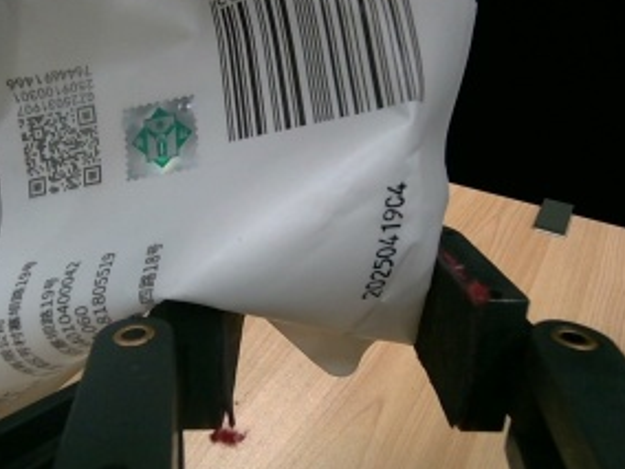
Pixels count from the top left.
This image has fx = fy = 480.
Point (373,89) or point (282,399), which one's closer?

Point (373,89) is in front.

Point (282,399) and point (373,89): distance?

roughly 18.3cm

Range to point (205,148)?

Roughly 7.2cm from the viewpoint.

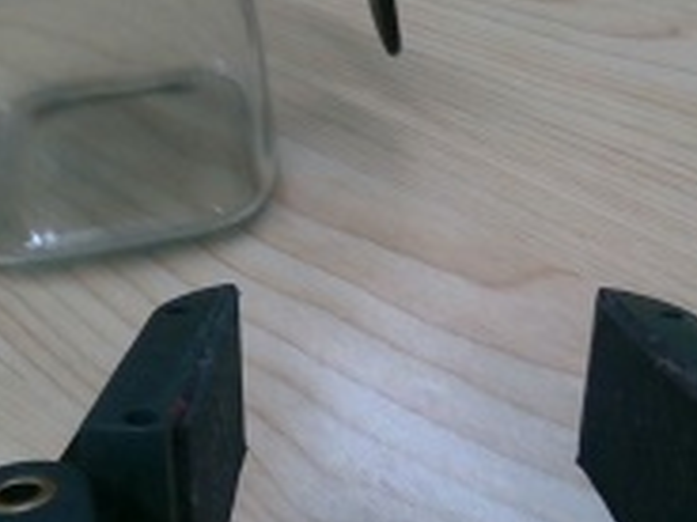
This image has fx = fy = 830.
Point (47,58) or point (668,160), which one's closer?

Point (47,58) is in front.

Point (464,77) and point (668,160): distance?

roughly 5.6cm

Range to point (464,77)?

Roughly 21.9cm from the viewpoint.

